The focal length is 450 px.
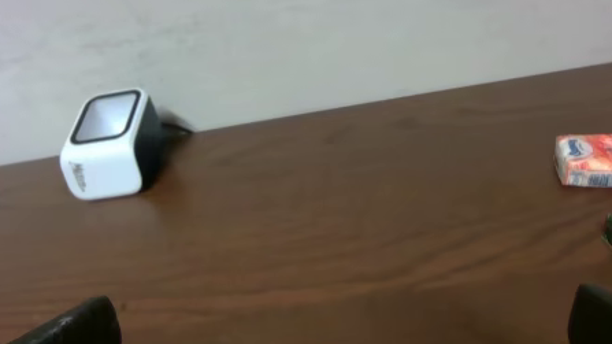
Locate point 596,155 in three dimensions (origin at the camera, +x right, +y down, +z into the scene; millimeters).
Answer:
(255, -14, 372)

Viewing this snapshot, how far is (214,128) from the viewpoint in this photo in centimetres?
64.0

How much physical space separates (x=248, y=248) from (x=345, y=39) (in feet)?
1.040

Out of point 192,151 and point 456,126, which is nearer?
point 456,126

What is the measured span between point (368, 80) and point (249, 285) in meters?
0.356

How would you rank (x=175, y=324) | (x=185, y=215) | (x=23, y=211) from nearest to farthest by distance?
(x=175, y=324) < (x=185, y=215) < (x=23, y=211)

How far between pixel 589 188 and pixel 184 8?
487 mm

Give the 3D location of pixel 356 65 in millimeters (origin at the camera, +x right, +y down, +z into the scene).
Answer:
(69, -144, 595)

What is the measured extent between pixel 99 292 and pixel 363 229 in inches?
9.10

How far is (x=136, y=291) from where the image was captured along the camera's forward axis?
0.379m

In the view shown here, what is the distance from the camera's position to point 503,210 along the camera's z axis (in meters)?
0.372

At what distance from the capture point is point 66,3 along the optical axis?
54.8 cm

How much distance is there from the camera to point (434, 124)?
1.747ft

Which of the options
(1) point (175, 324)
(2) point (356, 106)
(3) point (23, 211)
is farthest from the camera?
(2) point (356, 106)

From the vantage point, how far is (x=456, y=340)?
0.275 meters

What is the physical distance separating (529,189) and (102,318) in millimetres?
385

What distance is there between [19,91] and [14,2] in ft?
0.381

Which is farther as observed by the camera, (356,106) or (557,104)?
(356,106)

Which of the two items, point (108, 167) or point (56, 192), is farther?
point (56, 192)

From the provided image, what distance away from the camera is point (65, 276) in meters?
0.415

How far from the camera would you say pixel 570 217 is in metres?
0.346

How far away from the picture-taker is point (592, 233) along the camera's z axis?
32.7 cm

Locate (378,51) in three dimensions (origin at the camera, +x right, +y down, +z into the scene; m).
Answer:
(0.097, -0.160, 0.585)
